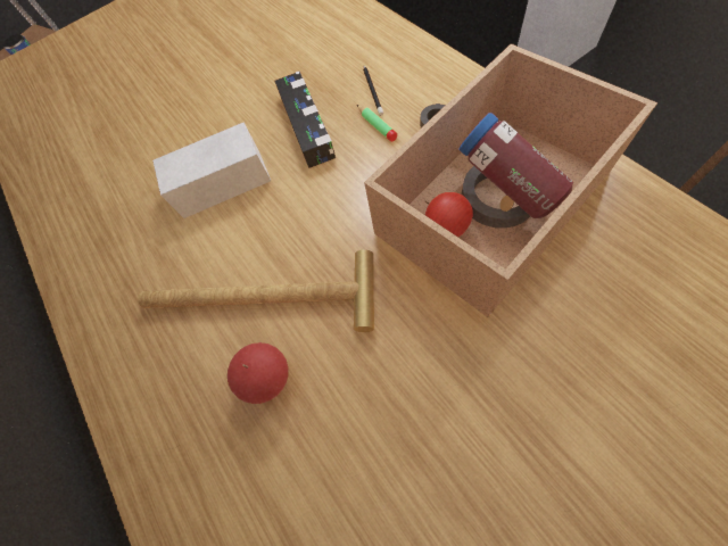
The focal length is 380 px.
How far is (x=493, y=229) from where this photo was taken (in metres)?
0.536

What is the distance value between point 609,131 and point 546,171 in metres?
0.140

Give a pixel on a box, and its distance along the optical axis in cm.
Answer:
(211, 171), 57.0 cm

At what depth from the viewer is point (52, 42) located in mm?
906

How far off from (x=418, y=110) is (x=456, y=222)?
27.8 cm

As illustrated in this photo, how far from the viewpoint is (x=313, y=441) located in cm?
44.9

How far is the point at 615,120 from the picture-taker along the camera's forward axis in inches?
19.24

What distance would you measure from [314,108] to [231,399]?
0.473 m

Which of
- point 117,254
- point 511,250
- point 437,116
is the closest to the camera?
point 437,116

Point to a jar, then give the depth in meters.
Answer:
[516, 167], 0.455 meters

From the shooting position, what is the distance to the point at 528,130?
1.961ft

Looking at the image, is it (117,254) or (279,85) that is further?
(279,85)

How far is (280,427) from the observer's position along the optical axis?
1.514 ft

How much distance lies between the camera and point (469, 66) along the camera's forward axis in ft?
2.254

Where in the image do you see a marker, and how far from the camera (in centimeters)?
(378, 123), 63.4 centimeters

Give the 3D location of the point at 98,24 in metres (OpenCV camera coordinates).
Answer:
(-0.644, -0.602, 0.915)

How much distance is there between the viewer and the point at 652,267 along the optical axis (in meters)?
0.486

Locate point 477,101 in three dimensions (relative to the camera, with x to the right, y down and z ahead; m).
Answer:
(0.160, -0.242, 0.534)

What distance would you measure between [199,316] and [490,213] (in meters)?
0.435

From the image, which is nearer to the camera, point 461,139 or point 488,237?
point 488,237
